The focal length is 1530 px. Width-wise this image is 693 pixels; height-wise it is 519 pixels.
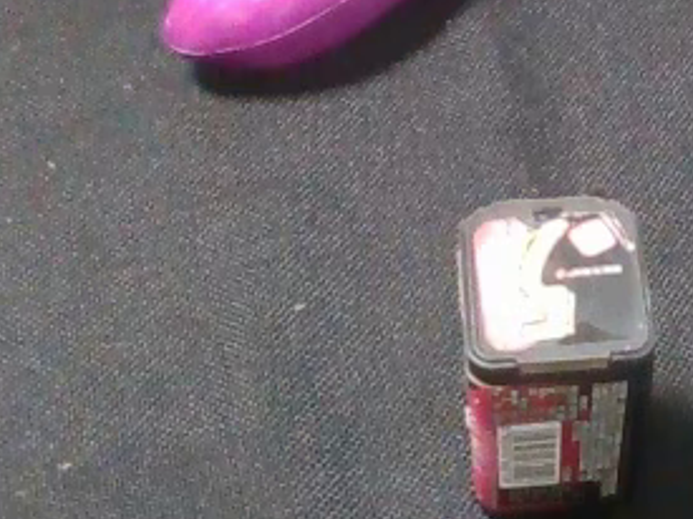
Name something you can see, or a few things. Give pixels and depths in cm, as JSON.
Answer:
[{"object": "small dark box", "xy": [560, 359], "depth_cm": 32.9}]

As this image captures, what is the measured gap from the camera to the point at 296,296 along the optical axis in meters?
0.44

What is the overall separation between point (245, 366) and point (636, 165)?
0.13 metres

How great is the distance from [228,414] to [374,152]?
97 millimetres

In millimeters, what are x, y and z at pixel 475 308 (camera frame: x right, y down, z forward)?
(28, 11, 338)

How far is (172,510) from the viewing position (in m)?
0.40

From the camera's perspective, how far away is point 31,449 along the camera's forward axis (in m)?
0.42

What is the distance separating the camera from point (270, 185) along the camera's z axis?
18.18 inches

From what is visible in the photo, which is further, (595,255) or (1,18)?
(1,18)

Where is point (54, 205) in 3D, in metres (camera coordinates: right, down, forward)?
(-0.085, -0.015, 0.464)

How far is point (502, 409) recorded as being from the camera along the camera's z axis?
1.125 ft

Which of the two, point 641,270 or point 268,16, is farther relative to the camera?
point 268,16

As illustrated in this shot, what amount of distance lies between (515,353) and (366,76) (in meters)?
0.17

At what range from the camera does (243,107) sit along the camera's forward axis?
480 mm

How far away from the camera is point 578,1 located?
49.4 centimetres

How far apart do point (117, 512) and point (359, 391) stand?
0.07m

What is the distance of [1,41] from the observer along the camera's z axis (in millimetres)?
503

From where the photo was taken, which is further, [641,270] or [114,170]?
[114,170]
